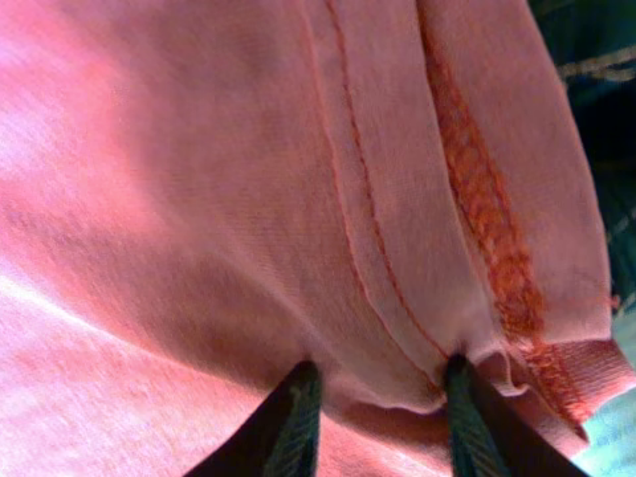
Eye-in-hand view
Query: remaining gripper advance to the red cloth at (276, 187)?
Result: 0.3 in
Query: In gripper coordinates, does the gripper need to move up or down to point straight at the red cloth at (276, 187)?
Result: up
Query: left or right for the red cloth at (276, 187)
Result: left
